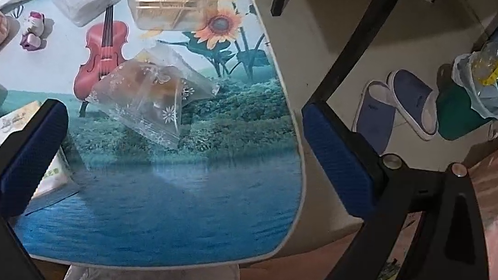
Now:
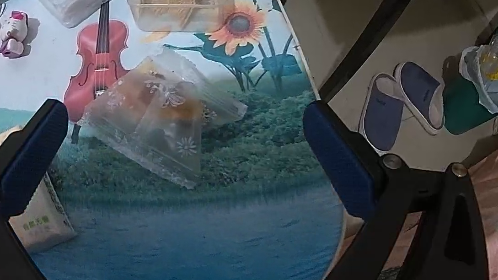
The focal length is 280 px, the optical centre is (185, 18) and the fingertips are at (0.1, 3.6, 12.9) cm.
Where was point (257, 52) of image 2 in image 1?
[233, 47]
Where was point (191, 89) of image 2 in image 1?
[176, 72]
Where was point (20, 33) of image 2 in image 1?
[38, 30]
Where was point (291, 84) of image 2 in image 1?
[260, 73]
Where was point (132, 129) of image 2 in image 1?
[128, 102]
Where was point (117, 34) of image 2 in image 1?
[119, 32]
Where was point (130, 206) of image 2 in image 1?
[124, 166]
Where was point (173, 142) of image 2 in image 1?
[159, 111]
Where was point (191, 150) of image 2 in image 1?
[173, 117]
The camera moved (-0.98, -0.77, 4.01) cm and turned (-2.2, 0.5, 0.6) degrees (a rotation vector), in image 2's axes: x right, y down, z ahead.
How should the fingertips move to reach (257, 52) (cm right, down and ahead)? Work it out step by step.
Same point in image 1: (233, 47)
Lens distortion: small
Without the rotation = (233, 47) rotated by (2.2, -0.5, -0.6) degrees = (231, 36)
Disparity in x = 231 − 257 = -26 px
Pixels from centre = 231 − 185 = 46 px
Depth = (focal length × move right − pixels from centre × move ahead) / disparity = (280 × (-0.98) − 46 × 4.01) / (-26) = (-274.4 − 184.46) / (-26) = -458.86 / (-26) = 17.6 cm
Right of the camera = (x − centre x) × depth / focal length = (257 − 185) × 17.6 / 280 = 4.5 cm
Down from the camera = (y − centre y) × depth / focal length = (52 − 18) × 17.6 / 280 = 2.1 cm
Offset = (right, down, depth) − fingertips = (4.5, 2.1, 17.6) − (0.1, 3.6, 12.9) = (4.4, -1.5, 4.7) cm
If I closed now, would that point be between the fingertips? no
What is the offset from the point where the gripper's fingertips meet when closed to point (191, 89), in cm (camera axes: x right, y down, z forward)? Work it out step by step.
Same point in image 1: (176, 72)
Lens distortion: small
Without the rotation = (176, 72) rotated by (2.2, -0.5, -0.6) degrees = (174, 61)
Disparity in y = 61 − 89 = -28 px
Pixels from centre = 61 − 18 = 43 px
Depth = (focal length × move down − pixels from centre × move ahead) / disparity = (280 × (-0.77) − 43 × 4.01) / (-28) = (-215.6 − 172.43) / (-28) = -388.03 / (-28) = 13.9 cm
Right of the camera = (x − centre x) × depth / focal length = (191 − 185) × 13.9 / 280 = 0.3 cm
Down from the camera = (y − centre y) × depth / focal length = (89 − 18) × 13.9 / 280 = 3.5 cm
Offset = (right, down, depth) − fingertips = (0.3, 3.5, 13.9) − (0.1, 3.6, 12.9) = (0.2, -0.1, 1.0) cm
If I closed now, would that point be between the fingertips? maybe
